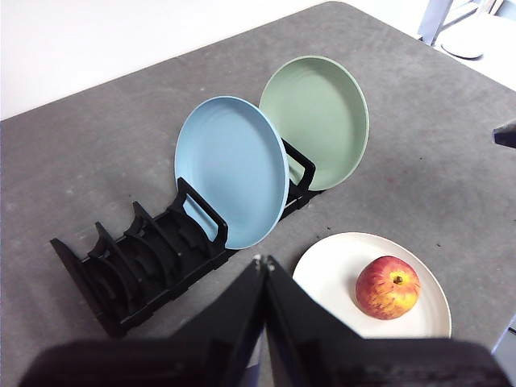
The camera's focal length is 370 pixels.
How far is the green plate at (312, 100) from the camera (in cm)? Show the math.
Real size ≈ 19.4 cm
Edge pixels: (287, 62), (354, 169)
Size in pixels = √((354 - 287)² + (169 - 62)²) = 126 px
Depth = focal length × real size / size in pixels = 370 × 19.4 / 126 = 57.0 cm
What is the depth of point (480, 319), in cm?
48.6
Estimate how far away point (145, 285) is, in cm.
47.0
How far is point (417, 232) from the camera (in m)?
0.571
